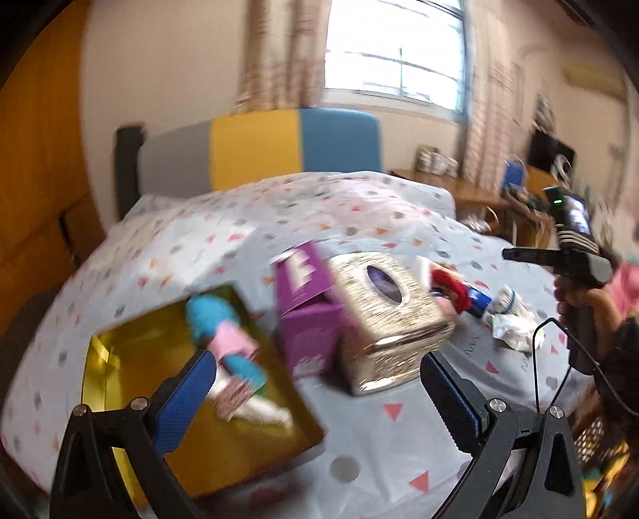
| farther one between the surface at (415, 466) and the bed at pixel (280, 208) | bed at pixel (280, 208) |
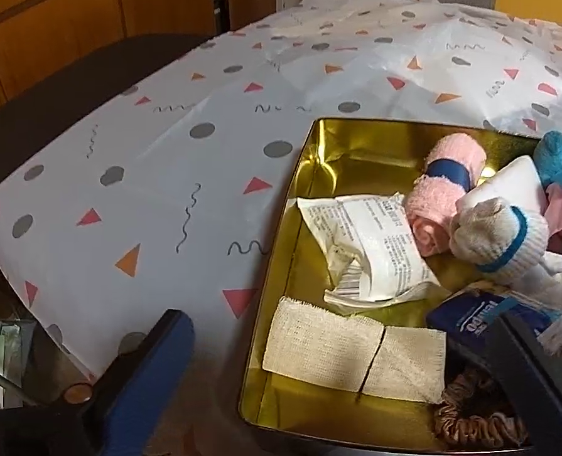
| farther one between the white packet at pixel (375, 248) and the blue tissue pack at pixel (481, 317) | white packet |
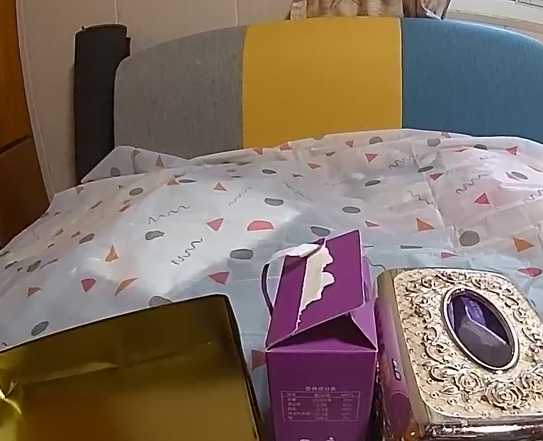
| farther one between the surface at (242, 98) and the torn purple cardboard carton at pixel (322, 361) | surface at (242, 98) |
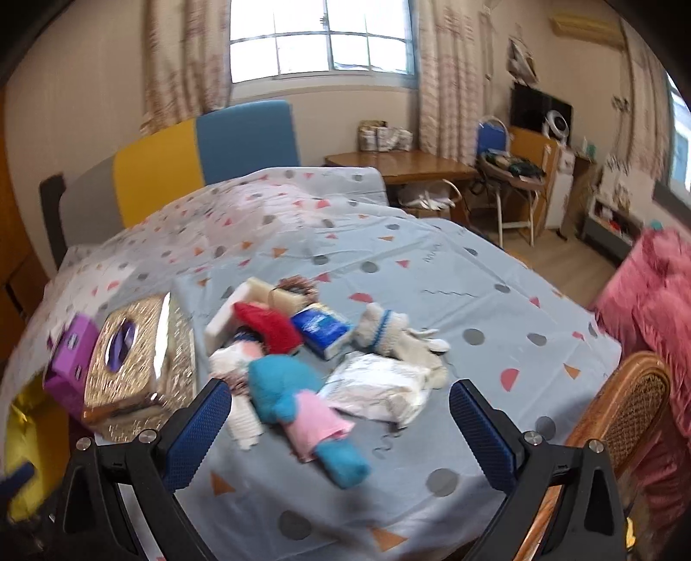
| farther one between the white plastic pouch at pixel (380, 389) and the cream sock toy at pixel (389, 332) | cream sock toy |
